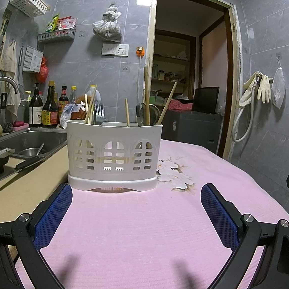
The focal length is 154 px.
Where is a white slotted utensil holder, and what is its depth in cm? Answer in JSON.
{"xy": [113, 156], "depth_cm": 26.8}
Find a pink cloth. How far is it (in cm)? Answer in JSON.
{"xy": [134, 235], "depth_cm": 17.6}
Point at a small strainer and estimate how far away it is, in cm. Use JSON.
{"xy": [153, 115], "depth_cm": 30.9}
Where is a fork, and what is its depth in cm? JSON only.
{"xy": [98, 113], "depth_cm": 32.4}
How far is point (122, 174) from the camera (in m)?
0.279
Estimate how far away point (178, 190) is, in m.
0.297
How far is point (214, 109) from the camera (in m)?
1.392
